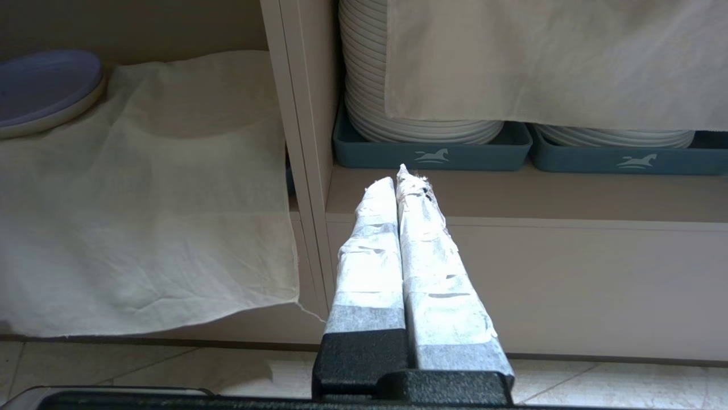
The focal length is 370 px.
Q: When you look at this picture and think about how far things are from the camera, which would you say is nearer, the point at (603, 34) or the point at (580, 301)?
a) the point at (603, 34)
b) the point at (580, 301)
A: a
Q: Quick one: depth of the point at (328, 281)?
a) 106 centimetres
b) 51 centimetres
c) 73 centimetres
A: b
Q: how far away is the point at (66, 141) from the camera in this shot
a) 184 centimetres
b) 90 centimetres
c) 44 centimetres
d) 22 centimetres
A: c
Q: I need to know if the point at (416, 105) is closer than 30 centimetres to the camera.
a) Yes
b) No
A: b
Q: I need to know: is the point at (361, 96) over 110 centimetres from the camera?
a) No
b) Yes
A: a
